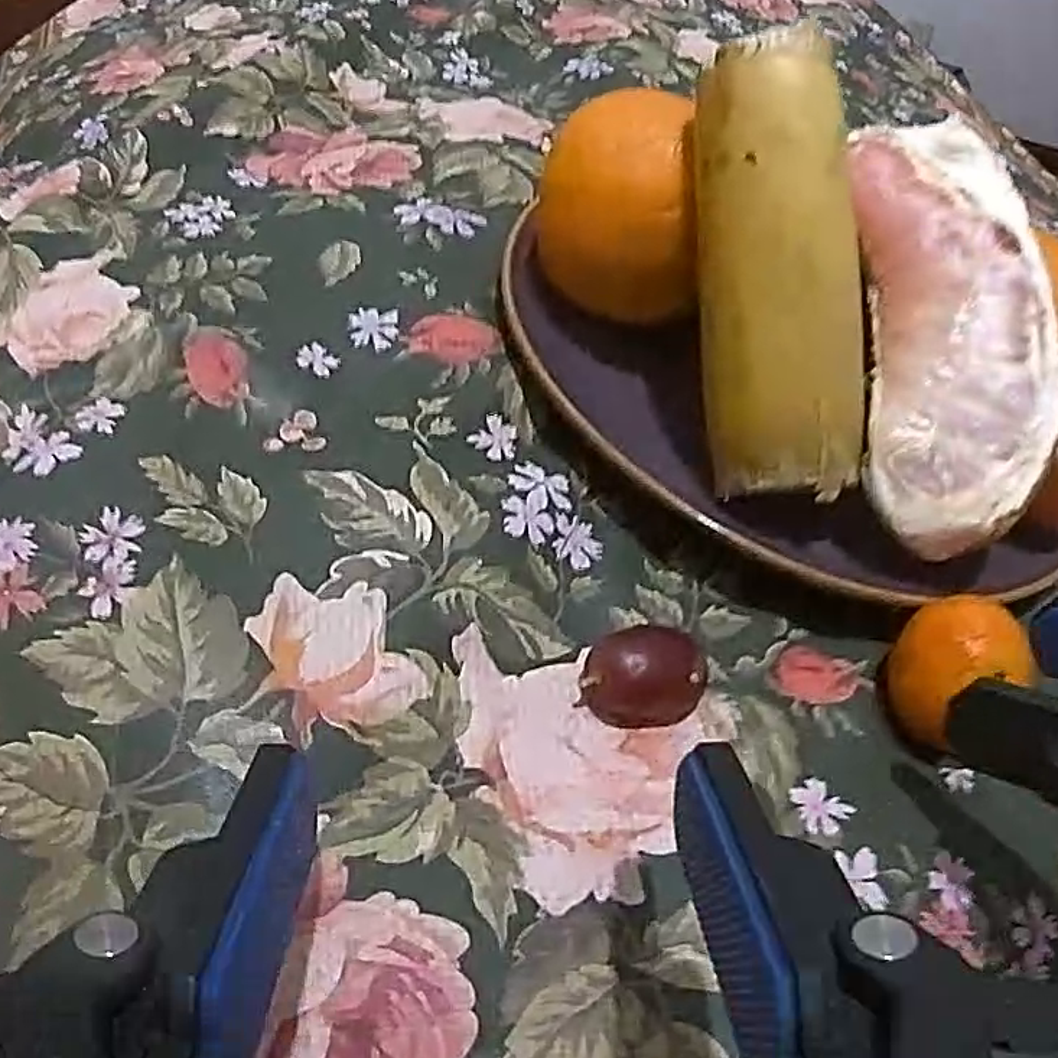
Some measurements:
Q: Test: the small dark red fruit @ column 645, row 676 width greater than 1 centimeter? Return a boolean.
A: True
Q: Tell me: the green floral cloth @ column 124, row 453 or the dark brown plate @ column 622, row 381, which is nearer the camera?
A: That's the green floral cloth.
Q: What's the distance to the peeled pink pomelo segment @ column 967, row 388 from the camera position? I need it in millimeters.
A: The peeled pink pomelo segment @ column 967, row 388 sits about 182 millimeters away.
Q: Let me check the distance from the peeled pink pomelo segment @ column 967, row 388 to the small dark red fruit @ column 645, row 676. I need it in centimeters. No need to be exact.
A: Roughly 10 centimeters.
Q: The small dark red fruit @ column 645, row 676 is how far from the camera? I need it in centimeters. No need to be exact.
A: It's roughly 17 centimeters from the lens.
